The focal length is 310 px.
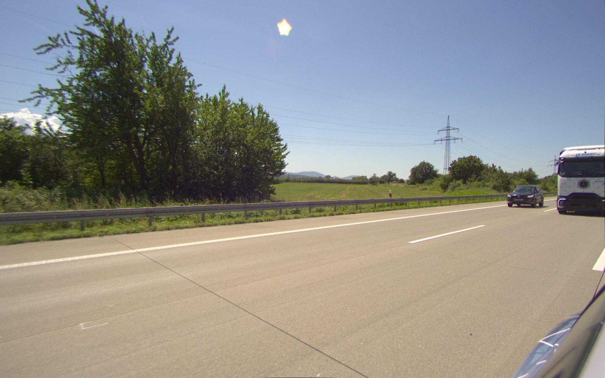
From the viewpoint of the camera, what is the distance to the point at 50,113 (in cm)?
1783

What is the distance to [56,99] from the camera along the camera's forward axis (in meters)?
19.7

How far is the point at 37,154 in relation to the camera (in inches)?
742

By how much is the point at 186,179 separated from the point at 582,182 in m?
23.4

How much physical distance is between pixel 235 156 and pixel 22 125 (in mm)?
12789

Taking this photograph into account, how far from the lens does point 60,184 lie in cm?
1904

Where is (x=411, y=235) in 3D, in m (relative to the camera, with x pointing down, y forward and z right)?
(1.46, 9.51, 3.42)

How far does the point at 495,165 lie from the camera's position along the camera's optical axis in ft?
259

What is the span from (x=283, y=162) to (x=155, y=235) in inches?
675

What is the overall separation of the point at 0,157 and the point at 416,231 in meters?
20.6

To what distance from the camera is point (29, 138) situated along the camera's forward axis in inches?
703

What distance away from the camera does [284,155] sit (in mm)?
24599

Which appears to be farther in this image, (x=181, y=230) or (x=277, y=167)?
(x=277, y=167)

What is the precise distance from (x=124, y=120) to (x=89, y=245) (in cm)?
1320

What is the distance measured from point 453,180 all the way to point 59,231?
269 feet

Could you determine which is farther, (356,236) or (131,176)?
(131,176)

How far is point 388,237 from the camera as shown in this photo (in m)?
9.03

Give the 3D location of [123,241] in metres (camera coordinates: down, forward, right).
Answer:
(1.45, 8.41, -4.70)

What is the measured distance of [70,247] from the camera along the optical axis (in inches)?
297

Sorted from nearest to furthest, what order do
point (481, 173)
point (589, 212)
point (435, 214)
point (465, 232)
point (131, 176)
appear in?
1. point (465, 232)
2. point (435, 214)
3. point (589, 212)
4. point (131, 176)
5. point (481, 173)

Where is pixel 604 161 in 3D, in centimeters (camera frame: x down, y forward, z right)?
(-130, 1786, 1747)

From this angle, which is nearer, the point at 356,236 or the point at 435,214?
the point at 356,236

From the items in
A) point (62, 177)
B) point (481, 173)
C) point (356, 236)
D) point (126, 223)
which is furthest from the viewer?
point (481, 173)
